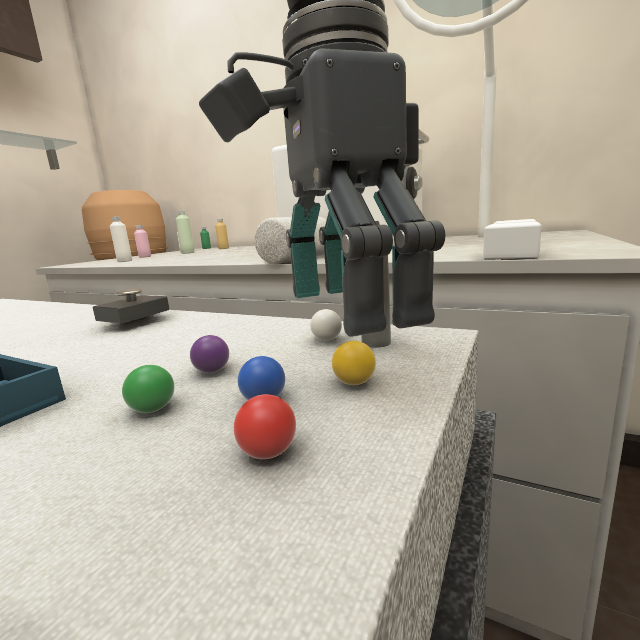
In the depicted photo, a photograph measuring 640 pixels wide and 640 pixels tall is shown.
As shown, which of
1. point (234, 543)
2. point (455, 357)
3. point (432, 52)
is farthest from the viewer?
point (432, 52)

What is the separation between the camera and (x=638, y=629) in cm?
84.0

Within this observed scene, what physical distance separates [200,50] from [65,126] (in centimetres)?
103.2

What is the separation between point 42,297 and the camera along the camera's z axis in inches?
84.29

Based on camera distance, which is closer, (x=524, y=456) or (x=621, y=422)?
(x=621, y=422)

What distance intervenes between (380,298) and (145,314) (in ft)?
1.408

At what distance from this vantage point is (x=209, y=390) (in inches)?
11.28

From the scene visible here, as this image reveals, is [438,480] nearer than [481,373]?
Yes

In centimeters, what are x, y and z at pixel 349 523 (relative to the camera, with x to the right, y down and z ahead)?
(1.2, 8.4, 15.0)

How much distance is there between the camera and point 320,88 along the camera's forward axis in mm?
187

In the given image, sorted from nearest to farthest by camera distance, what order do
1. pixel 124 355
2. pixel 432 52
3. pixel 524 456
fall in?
1. pixel 124 355
2. pixel 524 456
3. pixel 432 52

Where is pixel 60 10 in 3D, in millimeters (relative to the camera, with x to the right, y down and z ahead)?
(-1532, -1827, 2136)

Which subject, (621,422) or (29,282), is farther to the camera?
(29,282)

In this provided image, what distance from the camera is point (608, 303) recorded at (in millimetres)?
612

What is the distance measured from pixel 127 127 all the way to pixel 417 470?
265.7 cm

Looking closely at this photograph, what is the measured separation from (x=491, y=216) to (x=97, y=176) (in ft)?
7.878

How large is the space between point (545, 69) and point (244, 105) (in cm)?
149.9

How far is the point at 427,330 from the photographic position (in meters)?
0.397

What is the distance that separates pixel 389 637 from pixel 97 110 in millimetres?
2945

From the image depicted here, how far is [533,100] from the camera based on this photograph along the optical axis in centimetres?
125.4

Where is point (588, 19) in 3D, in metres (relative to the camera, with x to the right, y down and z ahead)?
(0.846, -0.946, 1.139)

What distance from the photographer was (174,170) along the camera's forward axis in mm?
2103

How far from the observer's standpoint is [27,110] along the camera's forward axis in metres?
2.023
